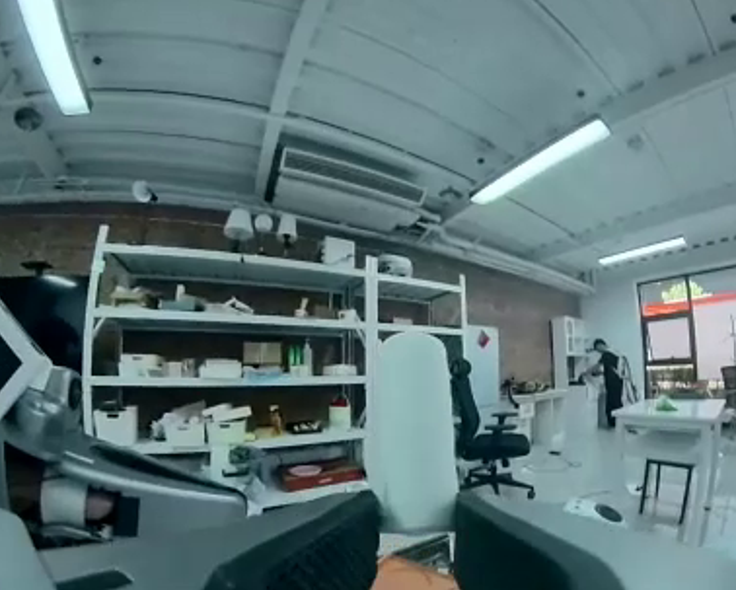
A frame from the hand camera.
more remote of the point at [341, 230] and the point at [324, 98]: point at [341, 230]
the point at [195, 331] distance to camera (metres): 2.37
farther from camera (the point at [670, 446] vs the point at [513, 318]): point at [513, 318]
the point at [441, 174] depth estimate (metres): 2.58
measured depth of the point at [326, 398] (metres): 2.66
